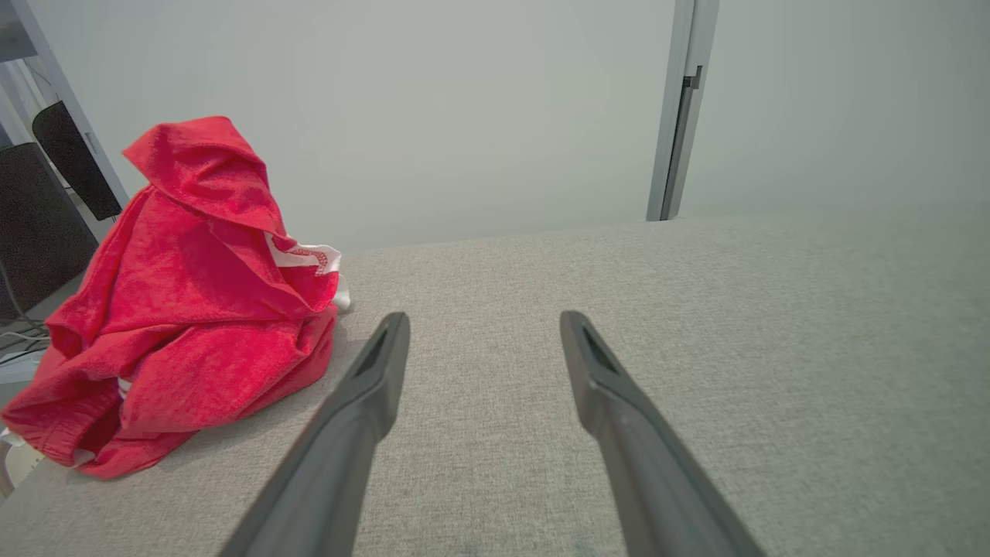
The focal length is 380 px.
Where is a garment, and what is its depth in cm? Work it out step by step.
Pixel: (190, 327)
Endpoints: (125, 472), (265, 172)
Size in pixels = √((265 − 125)² + (472 − 172)²) = 331 px
Real size ≈ 18.9 cm
Depth = focal length × real size ÷ size in pixels = 380 × 18.9 ÷ 331 = 21.7 cm
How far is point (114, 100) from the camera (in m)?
0.576
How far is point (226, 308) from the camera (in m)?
0.215
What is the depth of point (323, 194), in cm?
67.0
